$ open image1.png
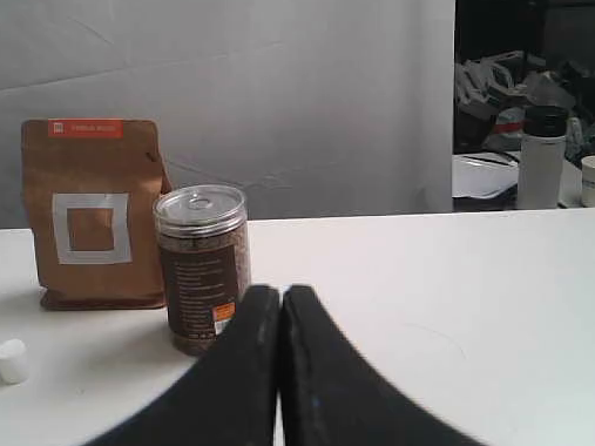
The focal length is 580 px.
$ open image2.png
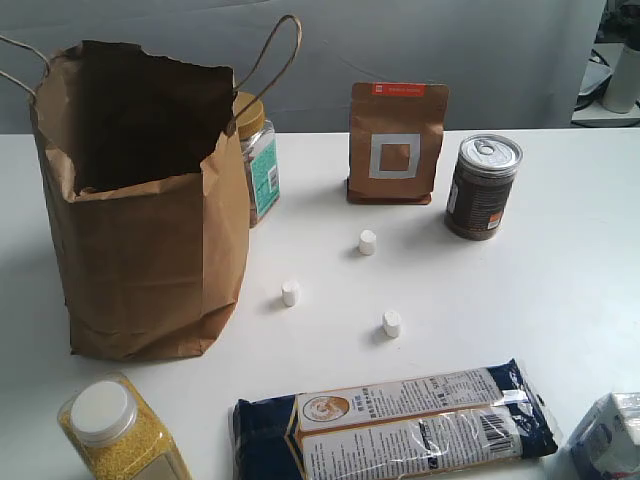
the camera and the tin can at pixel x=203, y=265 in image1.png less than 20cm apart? No.
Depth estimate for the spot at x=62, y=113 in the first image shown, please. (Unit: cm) 91
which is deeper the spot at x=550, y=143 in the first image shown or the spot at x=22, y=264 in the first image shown spot at x=550, y=143 in the first image shown
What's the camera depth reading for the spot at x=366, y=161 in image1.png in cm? 95
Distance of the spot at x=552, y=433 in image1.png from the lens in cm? 40
